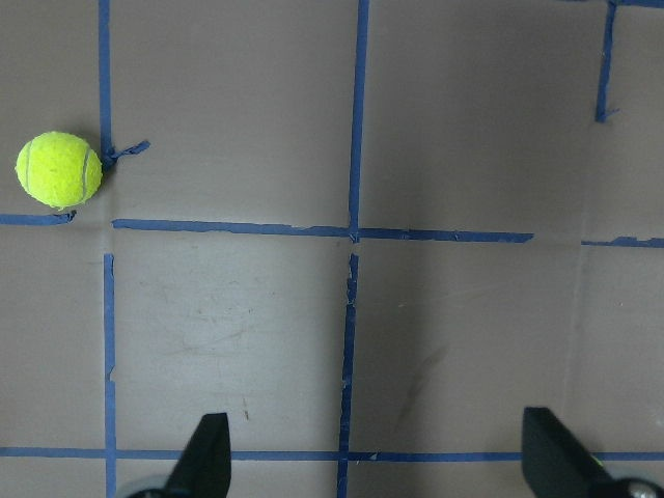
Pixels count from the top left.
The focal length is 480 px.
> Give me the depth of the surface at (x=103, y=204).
46.3 cm
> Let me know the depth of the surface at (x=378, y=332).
49.5 cm
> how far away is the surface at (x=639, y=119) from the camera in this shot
48.3 cm
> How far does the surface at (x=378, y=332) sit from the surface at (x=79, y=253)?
30.6 cm
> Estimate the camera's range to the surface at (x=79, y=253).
46.8 cm
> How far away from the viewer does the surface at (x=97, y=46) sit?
44.4 cm
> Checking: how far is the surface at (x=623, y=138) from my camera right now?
48.5 cm
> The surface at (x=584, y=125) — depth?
48.1 cm
